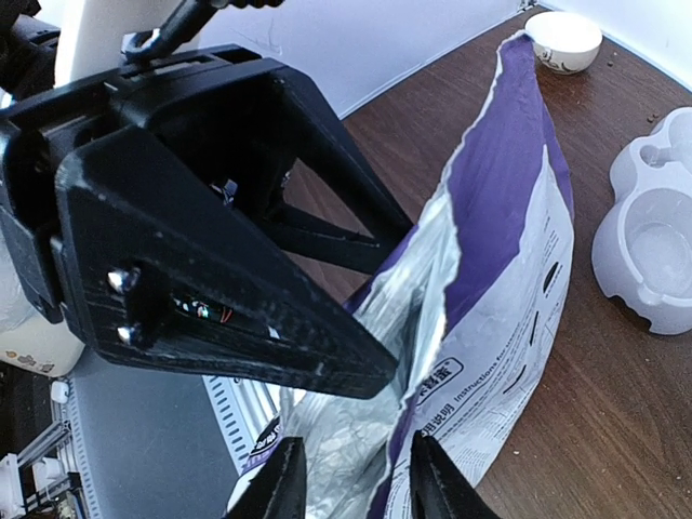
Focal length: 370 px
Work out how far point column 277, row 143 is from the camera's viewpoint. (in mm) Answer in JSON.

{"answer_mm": 107}

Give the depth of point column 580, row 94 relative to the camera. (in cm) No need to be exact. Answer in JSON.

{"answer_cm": 42}

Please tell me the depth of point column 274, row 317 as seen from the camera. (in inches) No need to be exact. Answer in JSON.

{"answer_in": 3}

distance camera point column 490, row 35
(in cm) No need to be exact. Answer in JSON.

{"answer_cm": 53}

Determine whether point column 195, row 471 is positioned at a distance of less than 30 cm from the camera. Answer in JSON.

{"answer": false}

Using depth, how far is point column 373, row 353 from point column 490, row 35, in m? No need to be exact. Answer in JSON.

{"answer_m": 0.66}

